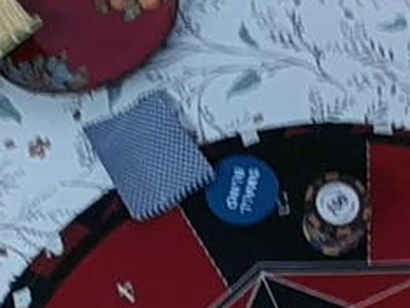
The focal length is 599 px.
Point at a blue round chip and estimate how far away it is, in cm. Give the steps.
Position in the image: (242, 193)
Edge pixels: (206, 190), (279, 190)
Apparent size = 279 − 206 = 73 px
Physical size ≈ 4.8 cm
Depth = focal length × physical size / apparent size = 599 × 4.8 / 73 = 39.4 cm
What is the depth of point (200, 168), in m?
0.386
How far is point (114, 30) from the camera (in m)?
0.451
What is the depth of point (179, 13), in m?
0.448
